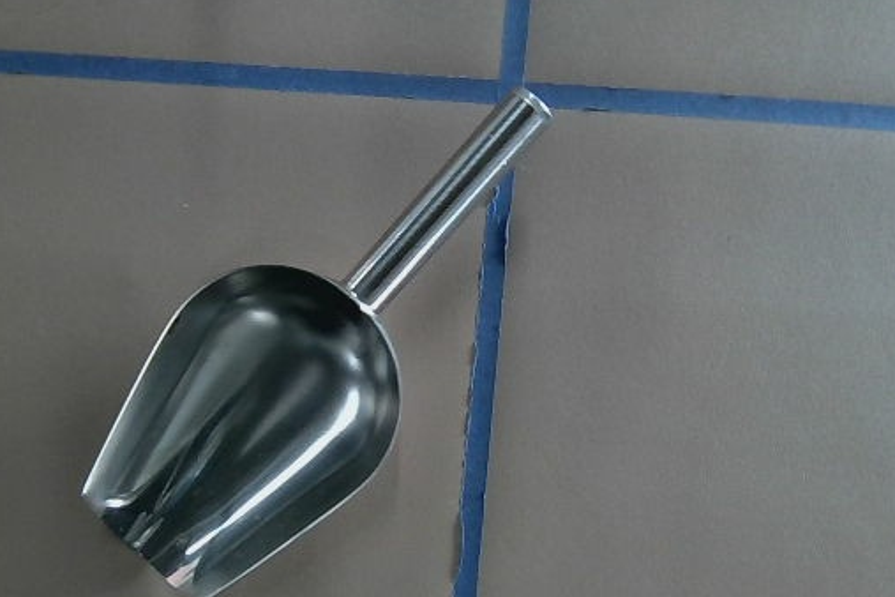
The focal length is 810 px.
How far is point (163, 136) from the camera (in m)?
0.36
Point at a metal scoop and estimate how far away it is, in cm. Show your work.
Position in the image: (258, 414)
Opposite edges: (126, 540), (549, 117)
Apparent size = √((549 - 126)² + (540 - 117)²) = 598 px
True size ≈ 24.1 cm
Depth = focal length × true size / apparent size = 810 × 24.1 / 598 = 32.6 cm
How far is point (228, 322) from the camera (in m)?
0.33
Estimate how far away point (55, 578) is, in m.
0.37
